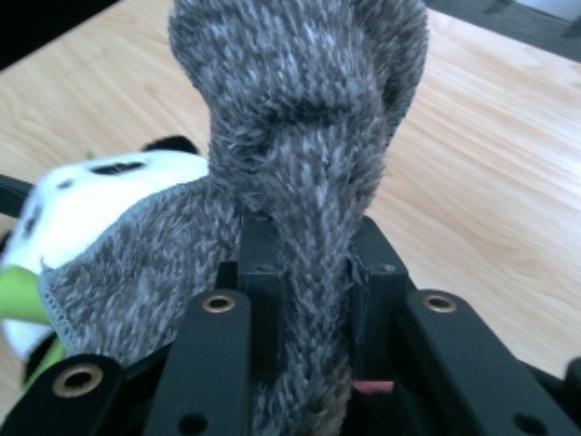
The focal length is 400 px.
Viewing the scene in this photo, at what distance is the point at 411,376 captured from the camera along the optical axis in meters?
0.069

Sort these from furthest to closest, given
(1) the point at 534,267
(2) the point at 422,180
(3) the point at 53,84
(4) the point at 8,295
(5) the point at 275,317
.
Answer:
(3) the point at 53,84 > (2) the point at 422,180 > (1) the point at 534,267 > (4) the point at 8,295 > (5) the point at 275,317

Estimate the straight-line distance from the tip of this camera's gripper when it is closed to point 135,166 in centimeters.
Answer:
12.3

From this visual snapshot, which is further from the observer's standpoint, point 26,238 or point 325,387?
point 26,238

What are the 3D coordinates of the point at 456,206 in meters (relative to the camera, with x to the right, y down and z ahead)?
(0.112, -0.008, 0.272)

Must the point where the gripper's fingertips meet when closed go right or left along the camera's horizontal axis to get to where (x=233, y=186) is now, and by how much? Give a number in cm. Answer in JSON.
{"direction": "left", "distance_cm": 1.8}

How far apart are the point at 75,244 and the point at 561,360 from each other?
0.249m

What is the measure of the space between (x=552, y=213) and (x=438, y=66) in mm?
158

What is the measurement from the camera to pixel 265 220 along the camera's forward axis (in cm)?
9.6

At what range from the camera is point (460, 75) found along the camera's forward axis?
1.106ft

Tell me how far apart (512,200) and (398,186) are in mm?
75

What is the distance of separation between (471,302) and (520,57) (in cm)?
23.0

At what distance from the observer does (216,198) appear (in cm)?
11.0

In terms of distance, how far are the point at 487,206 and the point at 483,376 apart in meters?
0.242

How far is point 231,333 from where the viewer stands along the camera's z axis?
63 millimetres

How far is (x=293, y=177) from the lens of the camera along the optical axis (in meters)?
0.084

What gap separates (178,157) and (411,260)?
0.512 ft

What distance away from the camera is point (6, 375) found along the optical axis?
242mm

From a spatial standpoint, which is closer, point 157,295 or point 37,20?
point 157,295

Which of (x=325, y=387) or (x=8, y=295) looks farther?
(x=8, y=295)

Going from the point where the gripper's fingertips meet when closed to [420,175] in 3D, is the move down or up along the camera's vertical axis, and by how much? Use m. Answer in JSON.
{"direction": "up", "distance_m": 0.037}

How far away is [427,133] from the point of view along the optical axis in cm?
30.8

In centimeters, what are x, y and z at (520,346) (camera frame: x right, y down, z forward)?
(12.7, 7.1, 22.3)

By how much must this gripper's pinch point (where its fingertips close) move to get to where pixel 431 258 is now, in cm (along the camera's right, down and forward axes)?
(8.5, 2.0, 14.2)

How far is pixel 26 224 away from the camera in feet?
0.588

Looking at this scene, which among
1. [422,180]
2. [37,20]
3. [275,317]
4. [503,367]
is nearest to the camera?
[503,367]

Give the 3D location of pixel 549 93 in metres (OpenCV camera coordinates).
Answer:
(0.202, -0.097, 0.316)
